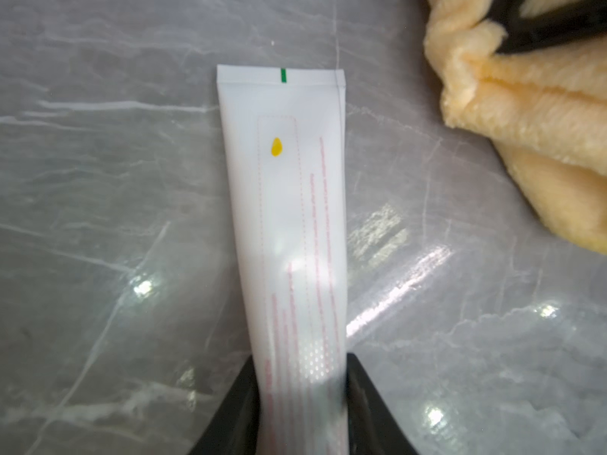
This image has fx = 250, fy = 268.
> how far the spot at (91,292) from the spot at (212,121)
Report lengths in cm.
7 centimetres
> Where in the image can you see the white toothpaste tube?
(286,220)
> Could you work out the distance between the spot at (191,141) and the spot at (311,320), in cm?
8 centimetres
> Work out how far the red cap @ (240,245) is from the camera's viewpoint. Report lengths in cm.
can't see any red cap
